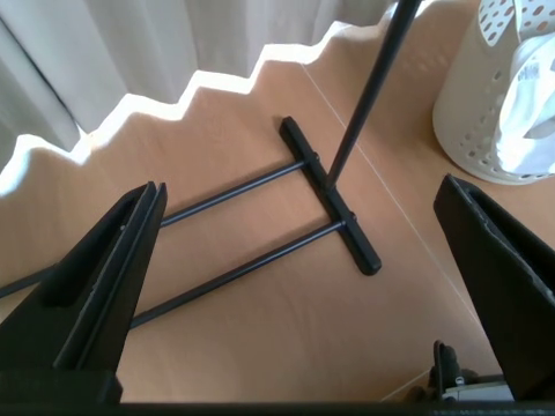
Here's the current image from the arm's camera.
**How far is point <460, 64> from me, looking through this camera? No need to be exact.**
It's about 30in away.

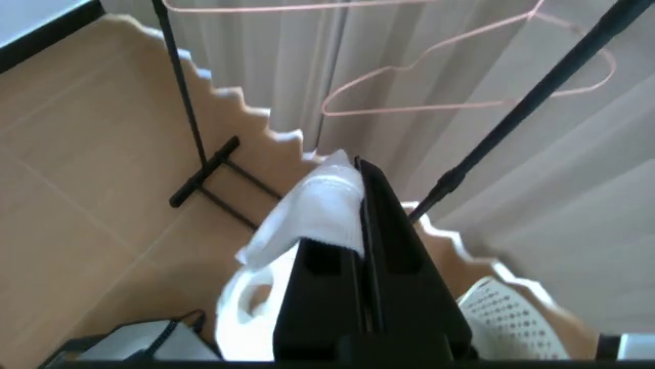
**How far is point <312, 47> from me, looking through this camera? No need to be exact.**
It's about 43in away.

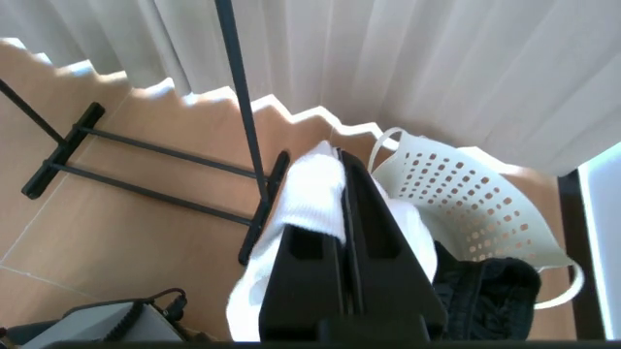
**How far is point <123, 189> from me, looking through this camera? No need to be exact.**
It's about 42in away.

